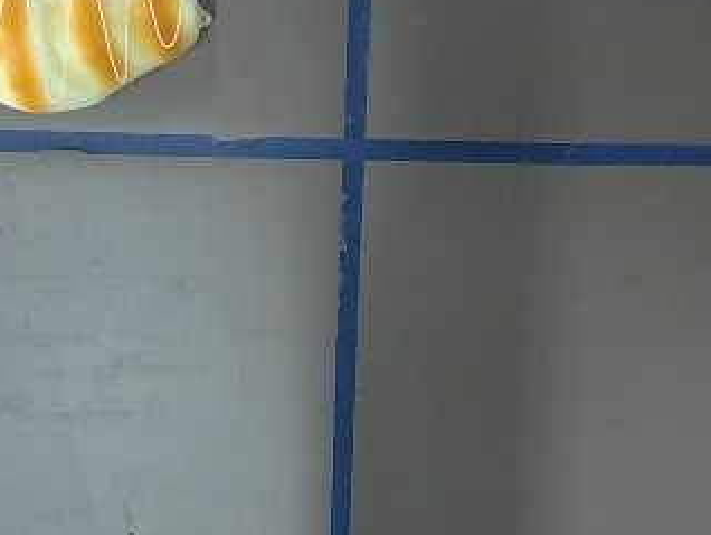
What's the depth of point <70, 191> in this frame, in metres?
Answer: 0.481
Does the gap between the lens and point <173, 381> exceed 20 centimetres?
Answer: yes
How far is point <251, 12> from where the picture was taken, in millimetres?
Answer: 472
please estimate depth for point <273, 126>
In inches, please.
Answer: 19.0
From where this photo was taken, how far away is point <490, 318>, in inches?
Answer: 19.9
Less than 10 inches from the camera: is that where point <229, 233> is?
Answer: no
